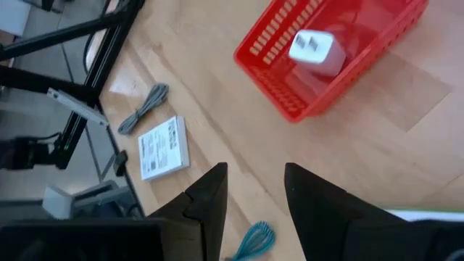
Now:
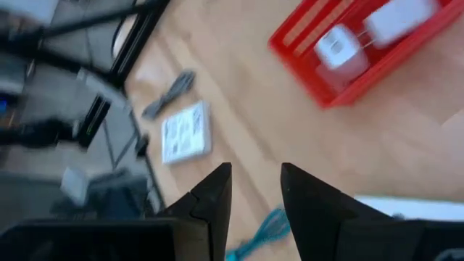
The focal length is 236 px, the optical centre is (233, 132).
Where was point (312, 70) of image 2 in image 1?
[281, 81]
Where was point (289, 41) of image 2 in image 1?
[257, 51]
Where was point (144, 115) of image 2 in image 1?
[120, 131]
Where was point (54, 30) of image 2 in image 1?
[15, 49]
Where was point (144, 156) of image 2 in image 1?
[124, 174]
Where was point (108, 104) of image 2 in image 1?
[84, 119]
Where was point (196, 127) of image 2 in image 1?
[172, 141]
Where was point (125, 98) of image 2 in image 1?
[101, 113]
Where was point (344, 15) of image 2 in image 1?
[308, 23]
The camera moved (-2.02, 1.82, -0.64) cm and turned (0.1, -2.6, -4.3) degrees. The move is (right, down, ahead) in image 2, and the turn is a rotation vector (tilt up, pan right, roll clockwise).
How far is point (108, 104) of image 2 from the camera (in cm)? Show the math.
In image 1: (84, 119)
Lens distortion: small
Corrected for the turn = (84, 119) rotated by (-0.1, 2.6, 4.3) degrees = (100, 109)
Disparity in x = 100 - 108 = -8 px, too small to triangulate
Depth by eye ~ 67.9 cm
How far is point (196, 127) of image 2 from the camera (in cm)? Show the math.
In image 1: (172, 141)
Lens distortion: small
Corrected for the turn = (172, 141) rotated by (-0.1, 2.6, 4.3) degrees = (183, 137)
Disparity in x = 183 - 196 = -13 px
Pixels from centre = 183 - 233 = -50 px
Depth = (focal length * move right - pixels from centre * move ahead) / disparity = (236 * (-2.02) - (-50) * (-0.64)) / (-13) = (-476.72 - 32) / (-13) = -508.72 / (-13) = 39.1 cm
